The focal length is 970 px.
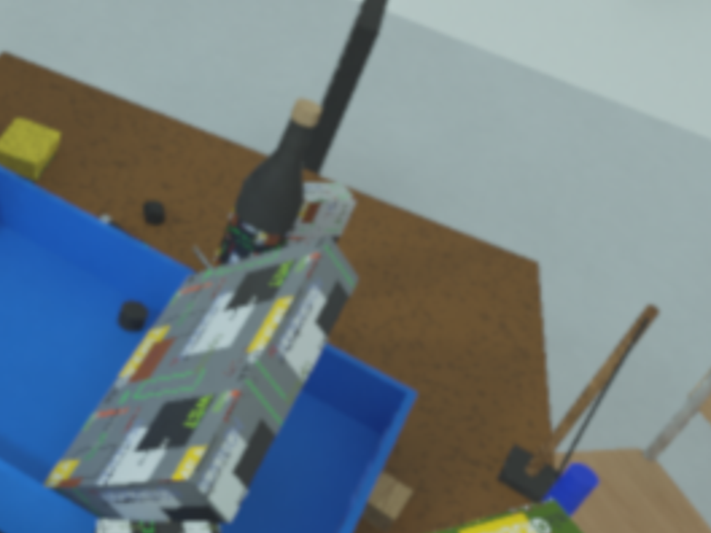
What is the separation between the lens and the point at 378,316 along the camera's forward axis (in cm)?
135.7

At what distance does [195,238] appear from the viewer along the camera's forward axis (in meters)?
1.338

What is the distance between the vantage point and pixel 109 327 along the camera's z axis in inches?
43.95

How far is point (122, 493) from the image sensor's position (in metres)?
0.797

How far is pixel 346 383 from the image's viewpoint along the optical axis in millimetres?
1138

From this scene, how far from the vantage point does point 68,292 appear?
3.733 feet

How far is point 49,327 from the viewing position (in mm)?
1076
